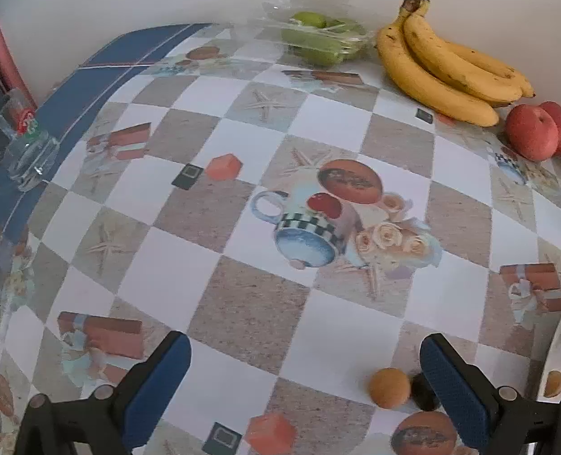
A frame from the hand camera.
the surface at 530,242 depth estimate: 18 centimetres
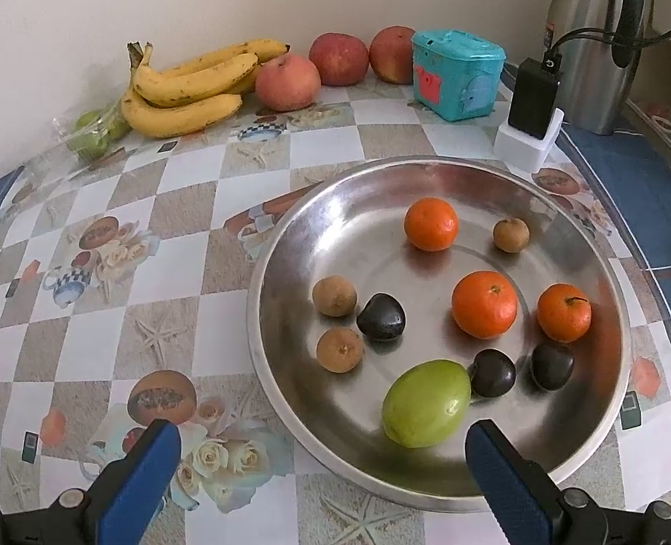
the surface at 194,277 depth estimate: 25 centimetres
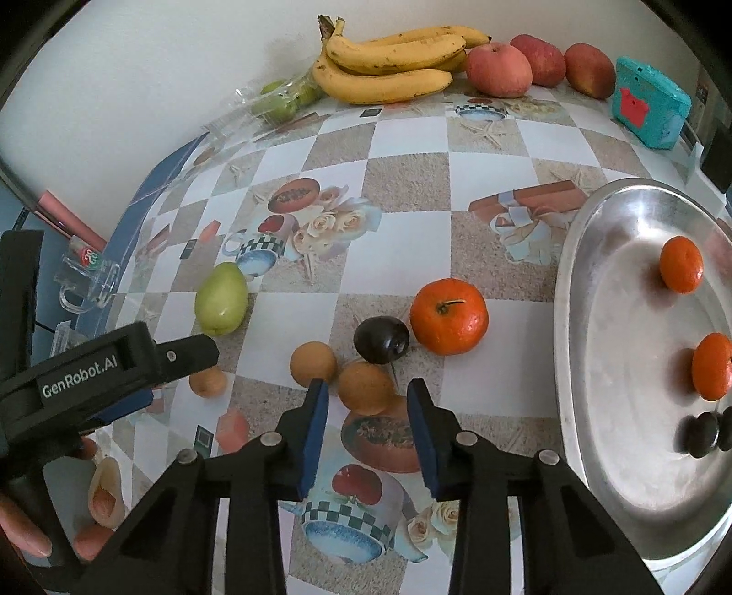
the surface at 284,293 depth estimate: 19 centimetres
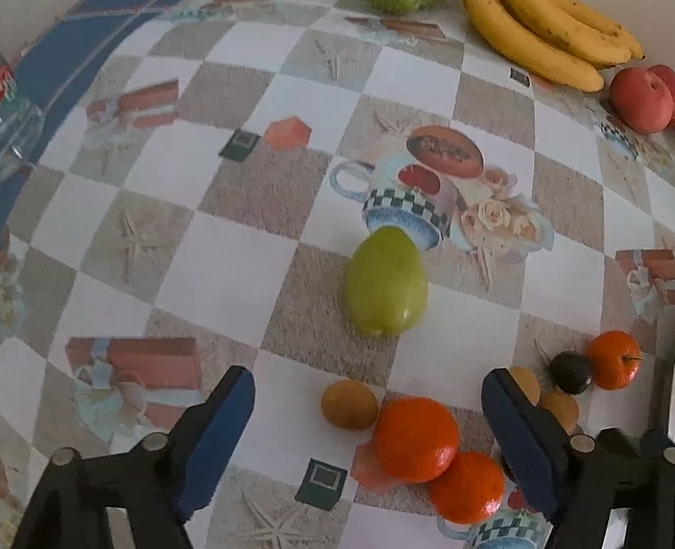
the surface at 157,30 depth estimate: 25 centimetres
